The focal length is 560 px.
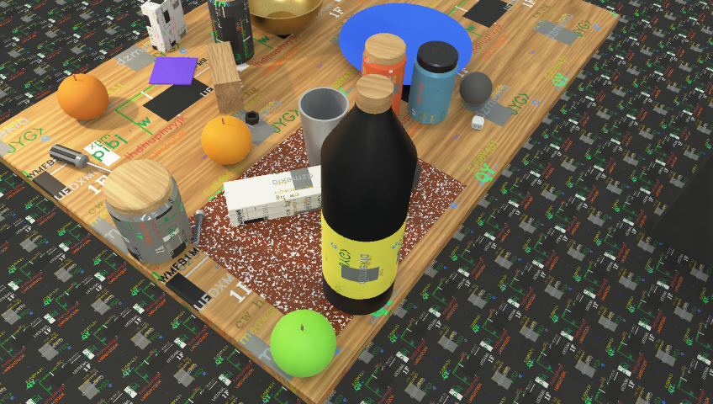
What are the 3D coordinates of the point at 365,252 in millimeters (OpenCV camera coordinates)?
(9, 51, 557)

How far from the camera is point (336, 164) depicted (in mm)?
483

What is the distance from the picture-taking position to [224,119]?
77.1 cm

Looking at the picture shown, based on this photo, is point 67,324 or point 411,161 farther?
point 67,324

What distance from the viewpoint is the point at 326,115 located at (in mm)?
783

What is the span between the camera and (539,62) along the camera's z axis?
38.51 inches

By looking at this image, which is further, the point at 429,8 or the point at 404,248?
the point at 429,8

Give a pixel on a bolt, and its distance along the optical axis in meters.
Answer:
(198, 226), 0.721 meters

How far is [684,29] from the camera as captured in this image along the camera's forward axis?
8.058 feet

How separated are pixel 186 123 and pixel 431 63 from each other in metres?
0.377

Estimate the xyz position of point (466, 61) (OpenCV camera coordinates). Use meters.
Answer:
(0.183, -0.233, 0.935)

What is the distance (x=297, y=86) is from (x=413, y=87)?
0.199 meters

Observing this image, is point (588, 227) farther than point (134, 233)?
Yes

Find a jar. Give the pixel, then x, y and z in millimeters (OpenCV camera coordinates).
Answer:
(147, 210), at (-230, 10, 617)

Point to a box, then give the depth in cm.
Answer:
(273,195), 72.3 cm

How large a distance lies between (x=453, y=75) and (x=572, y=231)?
1.124m

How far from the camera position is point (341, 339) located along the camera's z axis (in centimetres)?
64.6

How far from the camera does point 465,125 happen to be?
873mm

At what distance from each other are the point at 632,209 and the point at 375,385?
1032 millimetres

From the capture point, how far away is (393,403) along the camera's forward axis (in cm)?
139.9
